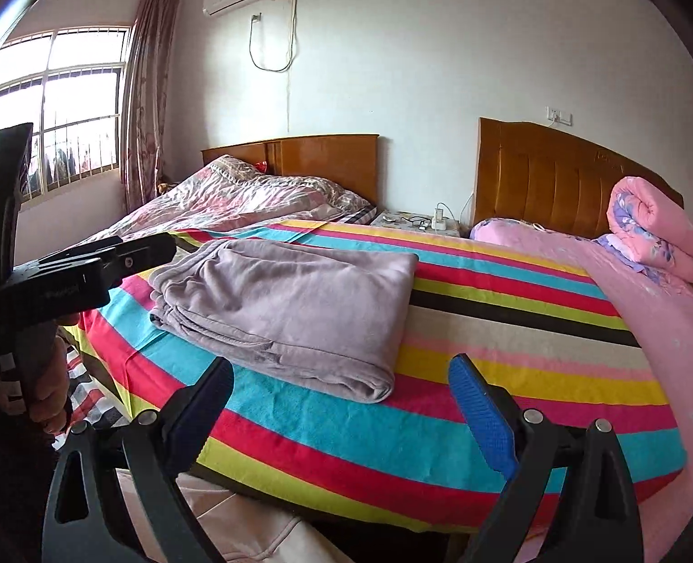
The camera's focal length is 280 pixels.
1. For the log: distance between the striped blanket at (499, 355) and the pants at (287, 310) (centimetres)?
24.3 centimeters
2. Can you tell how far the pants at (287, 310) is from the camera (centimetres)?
28.1 centimeters
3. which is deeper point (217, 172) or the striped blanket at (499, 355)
point (217, 172)
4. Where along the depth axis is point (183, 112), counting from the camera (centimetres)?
192.0 centimeters
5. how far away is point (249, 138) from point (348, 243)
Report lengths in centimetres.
180.8 centimeters
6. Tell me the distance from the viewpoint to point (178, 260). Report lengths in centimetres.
48.8 centimeters
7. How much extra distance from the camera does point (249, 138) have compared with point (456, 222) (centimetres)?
34.8 centimeters
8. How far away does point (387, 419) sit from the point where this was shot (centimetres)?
21.6 centimeters
